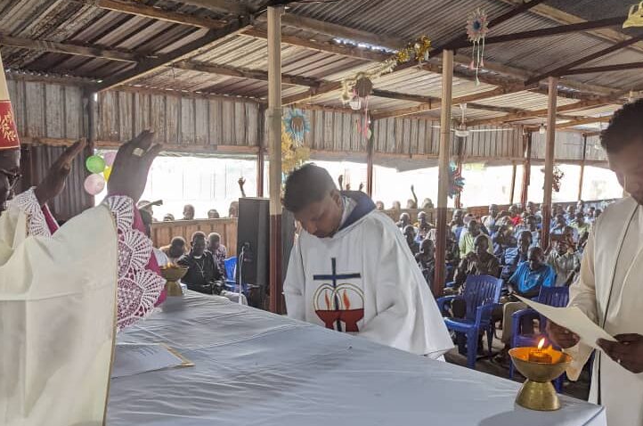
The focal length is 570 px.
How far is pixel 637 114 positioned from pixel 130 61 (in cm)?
895

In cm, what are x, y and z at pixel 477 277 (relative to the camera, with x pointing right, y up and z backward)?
(190, -79, -686)

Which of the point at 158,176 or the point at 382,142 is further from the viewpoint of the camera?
the point at 382,142

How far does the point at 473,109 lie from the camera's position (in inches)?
648

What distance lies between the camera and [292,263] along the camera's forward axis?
3.16 m

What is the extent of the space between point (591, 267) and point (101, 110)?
11165 mm

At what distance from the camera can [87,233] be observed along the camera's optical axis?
130cm

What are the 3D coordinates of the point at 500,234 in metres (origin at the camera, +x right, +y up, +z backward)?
(3.24, -0.40, -10.26)

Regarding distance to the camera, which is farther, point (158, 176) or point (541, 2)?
point (158, 176)

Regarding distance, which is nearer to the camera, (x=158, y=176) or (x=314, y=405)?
(x=314, y=405)

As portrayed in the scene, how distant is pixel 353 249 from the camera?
2850 millimetres

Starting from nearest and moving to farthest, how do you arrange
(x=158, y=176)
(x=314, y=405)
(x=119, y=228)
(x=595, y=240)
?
(x=314, y=405)
(x=119, y=228)
(x=595, y=240)
(x=158, y=176)

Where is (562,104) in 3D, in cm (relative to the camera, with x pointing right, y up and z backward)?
(711, 318, -1680)

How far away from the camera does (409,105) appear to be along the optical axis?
1552 centimetres

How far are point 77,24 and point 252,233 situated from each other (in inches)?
146

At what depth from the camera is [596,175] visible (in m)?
27.5

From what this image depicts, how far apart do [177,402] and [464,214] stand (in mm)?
13721

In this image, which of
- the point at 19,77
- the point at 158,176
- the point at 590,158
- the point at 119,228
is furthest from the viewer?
the point at 590,158

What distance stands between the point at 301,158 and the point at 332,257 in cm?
739

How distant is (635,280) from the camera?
7.37 feet

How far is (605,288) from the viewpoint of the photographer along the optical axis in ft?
7.80

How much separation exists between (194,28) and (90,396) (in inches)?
290

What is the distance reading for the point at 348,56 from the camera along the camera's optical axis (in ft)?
30.5
